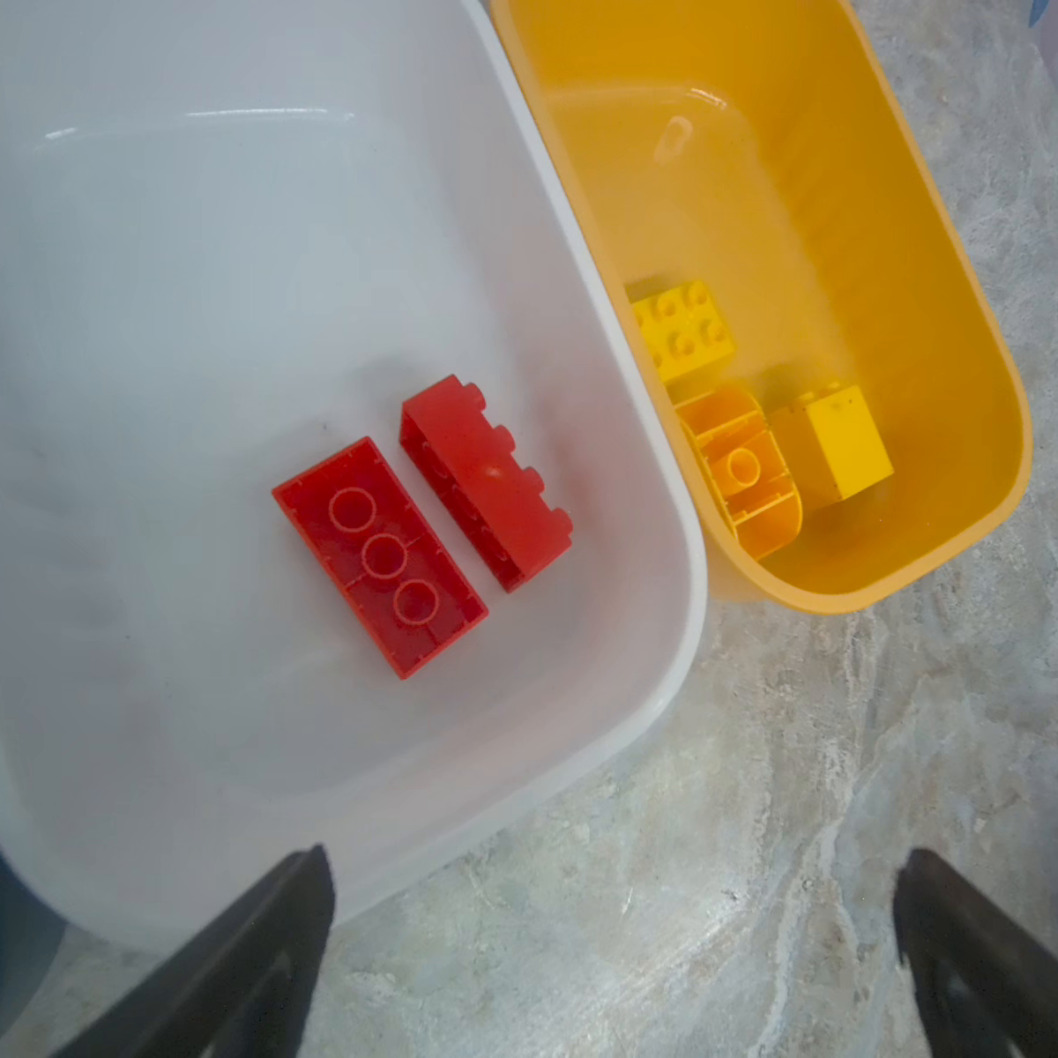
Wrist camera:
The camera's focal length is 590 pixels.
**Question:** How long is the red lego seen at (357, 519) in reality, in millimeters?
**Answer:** around 64 mm

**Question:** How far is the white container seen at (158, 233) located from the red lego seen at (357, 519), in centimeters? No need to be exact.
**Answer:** My estimate is 11 cm.

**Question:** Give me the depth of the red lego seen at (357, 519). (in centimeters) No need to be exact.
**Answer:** It's roughly 18 cm from the lens.

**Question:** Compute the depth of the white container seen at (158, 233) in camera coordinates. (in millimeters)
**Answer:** 193 mm from the camera.

